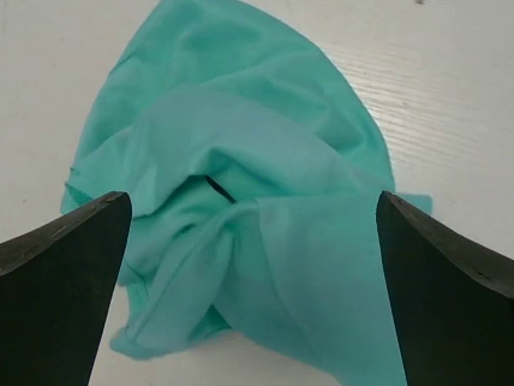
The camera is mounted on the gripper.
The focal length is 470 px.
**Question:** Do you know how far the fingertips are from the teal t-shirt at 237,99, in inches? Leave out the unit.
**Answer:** 6.6

